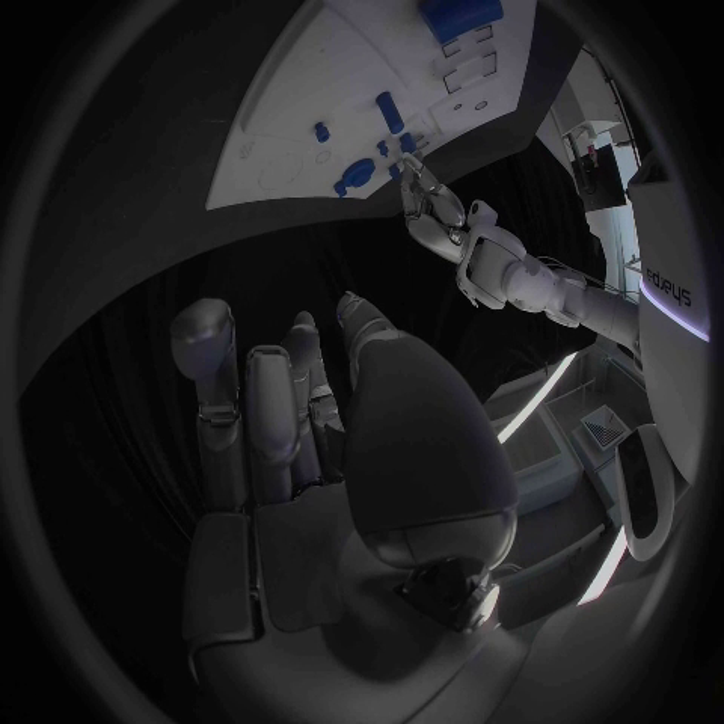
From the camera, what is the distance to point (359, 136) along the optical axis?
0.209m

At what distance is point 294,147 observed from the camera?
0.177m

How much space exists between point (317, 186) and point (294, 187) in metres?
0.049

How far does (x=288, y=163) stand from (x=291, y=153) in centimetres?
1.8

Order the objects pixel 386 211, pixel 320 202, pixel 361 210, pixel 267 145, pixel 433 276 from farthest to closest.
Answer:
pixel 433 276 > pixel 386 211 > pixel 361 210 > pixel 320 202 > pixel 267 145

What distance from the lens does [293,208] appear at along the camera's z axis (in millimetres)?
335

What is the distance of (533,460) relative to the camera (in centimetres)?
140.5

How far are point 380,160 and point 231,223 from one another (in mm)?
272

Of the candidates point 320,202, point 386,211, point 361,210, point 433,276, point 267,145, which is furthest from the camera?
point 433,276

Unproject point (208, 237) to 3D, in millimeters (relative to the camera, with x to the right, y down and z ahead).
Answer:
(-228, -154, 241)

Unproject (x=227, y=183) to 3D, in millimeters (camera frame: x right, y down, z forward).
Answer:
(-147, -163, 168)

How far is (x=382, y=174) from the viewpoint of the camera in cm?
35.6

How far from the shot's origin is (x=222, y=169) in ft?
0.476

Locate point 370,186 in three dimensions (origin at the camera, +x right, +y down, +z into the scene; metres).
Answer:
(0.030, -0.319, 0.393)

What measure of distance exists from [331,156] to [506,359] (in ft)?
4.310

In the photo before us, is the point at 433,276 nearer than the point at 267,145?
No

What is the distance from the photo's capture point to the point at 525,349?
1084 millimetres

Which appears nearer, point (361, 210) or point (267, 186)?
point (267, 186)

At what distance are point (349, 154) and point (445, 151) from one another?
0.906 ft

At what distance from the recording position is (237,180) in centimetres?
17.4

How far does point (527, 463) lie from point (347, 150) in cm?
224.9

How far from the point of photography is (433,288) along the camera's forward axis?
95.1 cm

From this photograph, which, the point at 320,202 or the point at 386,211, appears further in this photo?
the point at 386,211
